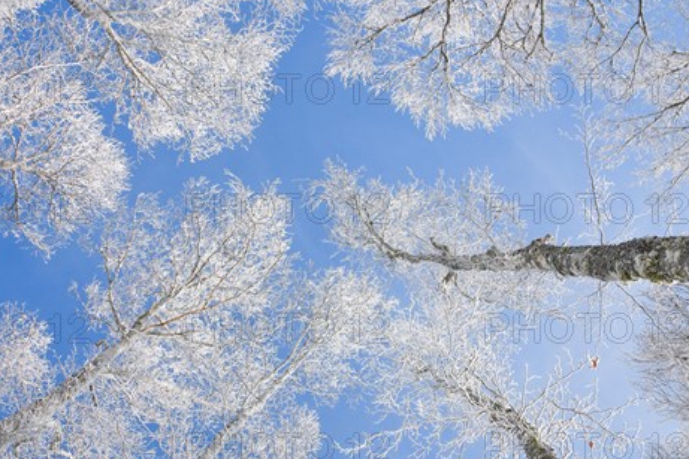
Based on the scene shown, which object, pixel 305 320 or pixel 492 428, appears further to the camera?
pixel 305 320

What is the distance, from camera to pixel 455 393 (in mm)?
6380

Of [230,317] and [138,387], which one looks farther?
[230,317]

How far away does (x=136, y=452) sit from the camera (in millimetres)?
7248

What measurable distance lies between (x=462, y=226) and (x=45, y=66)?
612 cm

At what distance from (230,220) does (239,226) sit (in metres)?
0.46

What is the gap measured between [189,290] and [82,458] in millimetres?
2835

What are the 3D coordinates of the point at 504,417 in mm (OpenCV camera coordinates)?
(1648, 1947, 5431)

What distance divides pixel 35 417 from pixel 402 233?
594 cm

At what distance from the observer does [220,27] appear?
22.1 feet

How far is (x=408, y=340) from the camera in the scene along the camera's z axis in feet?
24.7

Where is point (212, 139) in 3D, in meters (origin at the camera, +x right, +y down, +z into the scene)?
(-1.77, -1.20, 7.14)

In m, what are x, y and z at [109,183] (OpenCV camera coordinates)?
(-3.23, -0.63, 7.24)

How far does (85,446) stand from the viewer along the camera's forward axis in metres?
7.41

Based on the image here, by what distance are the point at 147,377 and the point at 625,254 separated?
631cm

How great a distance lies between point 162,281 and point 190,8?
3.49 meters

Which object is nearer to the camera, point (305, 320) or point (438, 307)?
point (438, 307)

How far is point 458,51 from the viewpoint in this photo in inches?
245

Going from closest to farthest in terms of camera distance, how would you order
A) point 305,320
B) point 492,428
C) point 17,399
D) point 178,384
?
1. point 492,428
2. point 17,399
3. point 178,384
4. point 305,320

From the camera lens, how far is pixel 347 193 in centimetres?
876

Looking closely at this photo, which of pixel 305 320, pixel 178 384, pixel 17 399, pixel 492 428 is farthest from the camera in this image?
pixel 305 320

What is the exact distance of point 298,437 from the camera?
336 inches

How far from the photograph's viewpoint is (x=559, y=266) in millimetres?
4840
